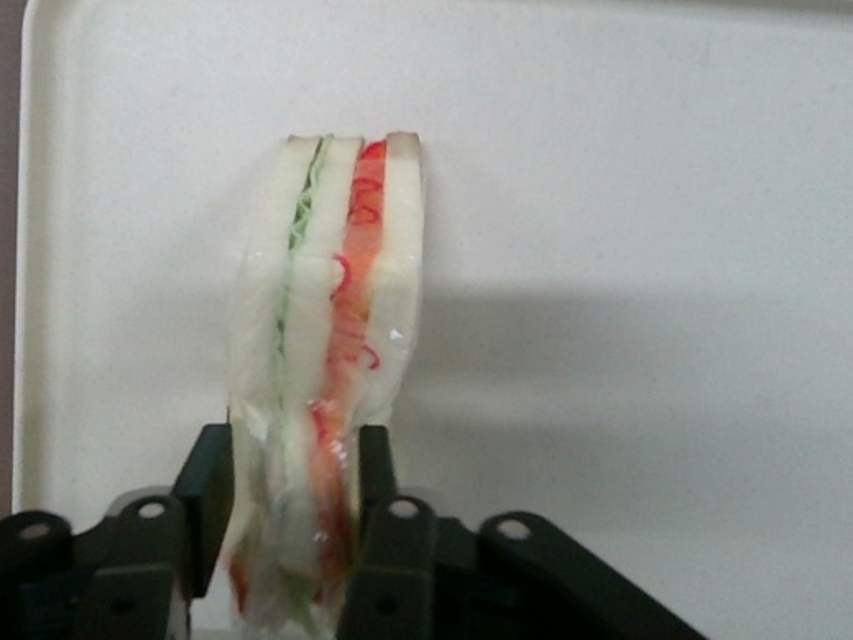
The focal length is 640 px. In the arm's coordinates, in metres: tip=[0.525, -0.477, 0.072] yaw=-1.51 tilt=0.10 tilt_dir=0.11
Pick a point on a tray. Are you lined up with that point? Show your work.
Tray: pixel (636, 180)
Where the gripper would land: (297, 458)
Error right in the image ~ 0.115 m
Error up in the image ~ 0.073 m
Image right, in the arm's axes = (cos(yaw), sin(yaw)) = (cos(-1.51), sin(-1.51)) = (0.061, -0.998)
Image up, in the arm's axes = (-sin(yaw), cos(yaw)) = (0.998, 0.061)
Move = error right * image right + error up * image up = 0.115 * (0.061, -0.998) + 0.073 * (0.998, 0.061) = (0.080, -0.110) m
Goal = tip + move = (0.525, -0.477) + (0.080, -0.110) = (0.605, -0.587) m
Distance to move = sqrt(0.080**2 + (-0.110)**2) = 0.136 m
Lined up (within 0.02 m)? 0.136 >= 0.02, so no
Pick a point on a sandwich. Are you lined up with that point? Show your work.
Sandwich: pixel (332, 285)
Where the gripper would land: (297, 458)
Error right in the image ~ 0.010 m
Error up in the image ~ 0.045 m
Image right, in the arm's axes = (cos(yaw), sin(yaw)) = (cos(-1.51), sin(-1.51)) = (0.061, -0.998)
Image up, in the arm's axes = (-sin(yaw), cos(yaw)) = (0.998, 0.061)
Move = error right * image right + error up * image up = 0.010 * (0.061, -0.998) + 0.045 * (0.998, 0.061) = (0.046, -0.007) m
Goal = tip + move = (0.525, -0.477) + (0.046, -0.007) = (0.571, -0.484) m
Distance to move = sqrt(0.046**2 + (-0.007)**2) = 0.047 m
Lined up (within 0.02 m)? 0.047 >= 0.02, so no
